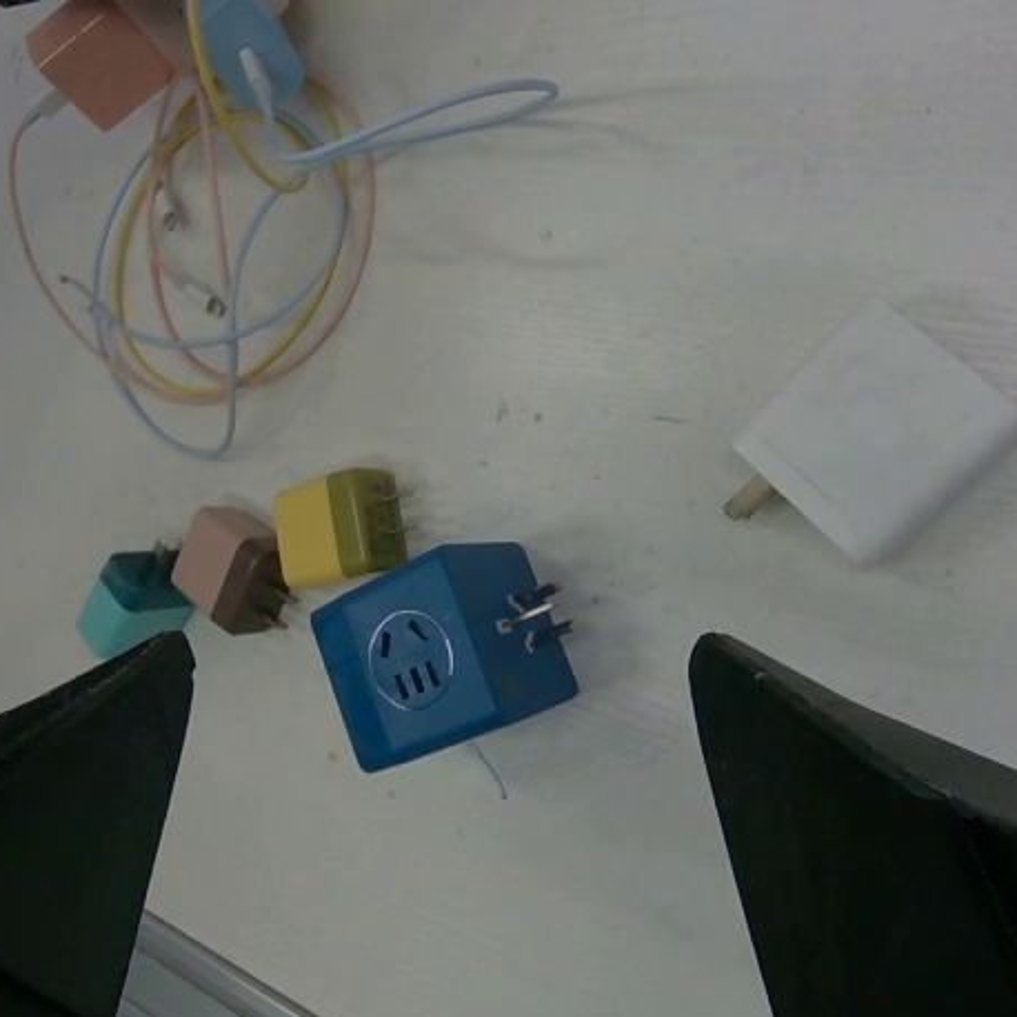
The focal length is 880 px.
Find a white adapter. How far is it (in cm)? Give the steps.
Location: (882, 429)
Edge pixels: (804, 516), (954, 355)
Span in pixels = sqrt((954 - 804)^2 + (516 - 355)^2) = 220 px
Physical span: about 5.5 cm
Depth = focal length * physical span / span in pixels = 880 * 5.5 / 220 = 22.0 cm
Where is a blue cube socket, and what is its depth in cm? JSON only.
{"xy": [445, 658], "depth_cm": 27.1}
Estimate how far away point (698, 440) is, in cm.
28.8
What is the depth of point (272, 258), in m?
0.382
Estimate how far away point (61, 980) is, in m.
0.099
